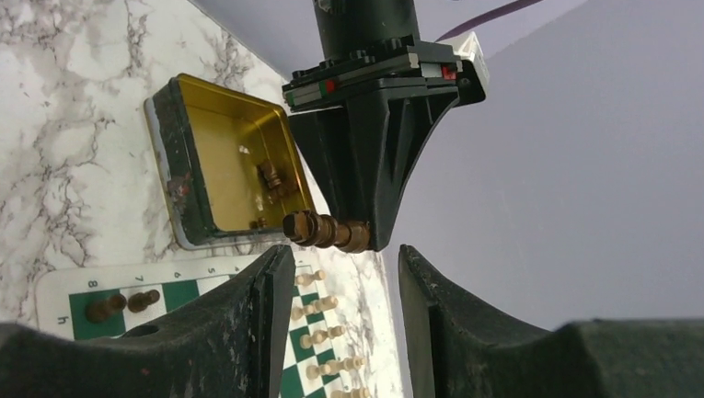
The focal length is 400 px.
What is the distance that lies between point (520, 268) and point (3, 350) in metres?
0.640

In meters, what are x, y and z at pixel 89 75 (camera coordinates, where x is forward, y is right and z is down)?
(0.375, -0.245, -0.115)

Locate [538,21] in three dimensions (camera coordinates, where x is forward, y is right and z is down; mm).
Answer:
(709, 336, -319)

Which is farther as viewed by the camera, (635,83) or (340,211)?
(635,83)

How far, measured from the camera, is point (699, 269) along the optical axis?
1.564 feet

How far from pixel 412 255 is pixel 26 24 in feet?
1.333

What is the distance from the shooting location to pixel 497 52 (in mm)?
760

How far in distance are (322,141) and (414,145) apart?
5.6cm

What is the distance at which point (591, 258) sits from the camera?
548 millimetres

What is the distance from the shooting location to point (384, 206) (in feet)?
0.691

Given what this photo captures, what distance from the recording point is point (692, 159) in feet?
1.697

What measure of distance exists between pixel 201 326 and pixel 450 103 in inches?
8.51

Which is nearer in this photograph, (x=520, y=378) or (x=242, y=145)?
(x=520, y=378)

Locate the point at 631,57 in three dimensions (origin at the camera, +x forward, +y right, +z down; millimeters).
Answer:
(607, 434, -220)

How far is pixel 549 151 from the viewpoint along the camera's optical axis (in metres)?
0.635

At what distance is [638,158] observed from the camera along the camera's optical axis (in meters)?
0.555

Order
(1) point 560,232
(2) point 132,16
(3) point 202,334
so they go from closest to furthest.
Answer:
(3) point 202,334 → (2) point 132,16 → (1) point 560,232

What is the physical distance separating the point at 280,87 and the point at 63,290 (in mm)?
451

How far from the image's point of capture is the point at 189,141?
381mm

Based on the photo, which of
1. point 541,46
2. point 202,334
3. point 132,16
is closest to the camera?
point 202,334

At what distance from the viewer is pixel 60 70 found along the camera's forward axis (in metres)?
0.354

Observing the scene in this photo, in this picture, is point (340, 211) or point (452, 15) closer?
point (340, 211)

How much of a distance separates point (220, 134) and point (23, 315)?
278 millimetres
